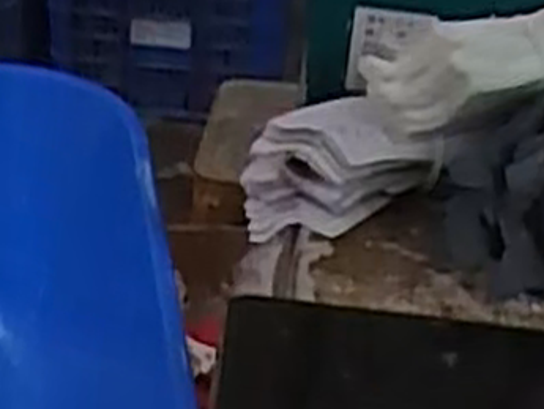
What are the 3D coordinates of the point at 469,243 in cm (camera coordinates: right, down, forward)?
(8.0, 1.6, 50.2)

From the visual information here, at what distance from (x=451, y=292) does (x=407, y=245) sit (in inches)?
1.35

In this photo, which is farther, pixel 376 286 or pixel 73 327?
pixel 73 327

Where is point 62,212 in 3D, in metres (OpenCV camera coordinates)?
(-0.136, 0.005, 0.777)

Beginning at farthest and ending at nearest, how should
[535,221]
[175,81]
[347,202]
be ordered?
1. [175,81]
2. [347,202]
3. [535,221]

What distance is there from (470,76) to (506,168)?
0.203 feet

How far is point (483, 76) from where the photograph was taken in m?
0.533

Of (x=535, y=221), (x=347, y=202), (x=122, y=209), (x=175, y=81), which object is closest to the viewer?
(x=535, y=221)

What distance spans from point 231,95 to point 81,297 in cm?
67.4

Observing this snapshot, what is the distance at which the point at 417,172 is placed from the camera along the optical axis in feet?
1.816

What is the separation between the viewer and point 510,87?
1.766 ft

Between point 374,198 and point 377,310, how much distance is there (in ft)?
0.271

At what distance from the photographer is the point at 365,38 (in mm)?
628

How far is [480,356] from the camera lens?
0.485 meters

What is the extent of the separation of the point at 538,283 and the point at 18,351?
1.311 ft

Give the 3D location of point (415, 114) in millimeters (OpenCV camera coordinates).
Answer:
(63, -40, 542)

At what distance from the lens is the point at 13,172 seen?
2.640ft

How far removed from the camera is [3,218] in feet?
2.669

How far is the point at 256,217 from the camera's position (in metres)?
0.557

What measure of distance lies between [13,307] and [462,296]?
0.386 m

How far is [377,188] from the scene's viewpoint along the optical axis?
0.548 meters

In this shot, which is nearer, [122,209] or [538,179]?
[538,179]
